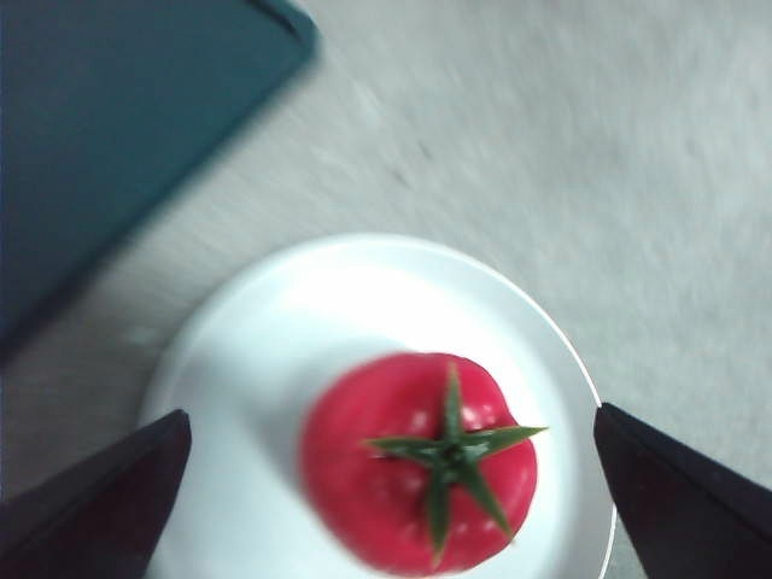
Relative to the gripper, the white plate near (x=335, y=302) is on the left.
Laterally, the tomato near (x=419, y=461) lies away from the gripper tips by 0.006 m right.
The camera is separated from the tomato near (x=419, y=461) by 0.167 m.
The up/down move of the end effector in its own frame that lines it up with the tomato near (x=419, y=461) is 0.037 m down.
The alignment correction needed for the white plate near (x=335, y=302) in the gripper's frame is 0.028 m left and 0.023 m down.
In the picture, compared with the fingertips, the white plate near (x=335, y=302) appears higher.
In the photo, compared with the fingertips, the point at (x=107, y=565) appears lower.
